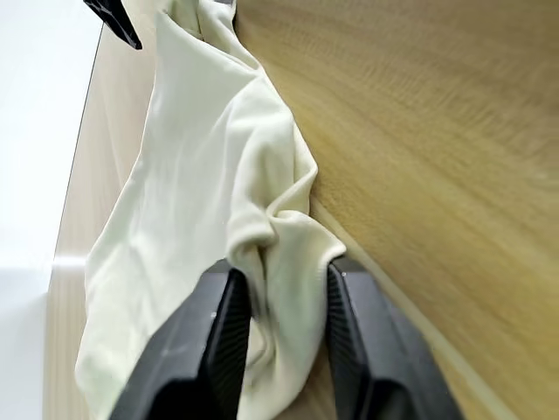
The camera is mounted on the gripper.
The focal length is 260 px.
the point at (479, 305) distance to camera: 6.8 cm
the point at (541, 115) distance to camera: 6.3 cm
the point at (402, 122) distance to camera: 8.5 cm
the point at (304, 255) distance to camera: 8.3 cm
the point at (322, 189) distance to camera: 9.9 cm
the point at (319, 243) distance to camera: 8.4 cm
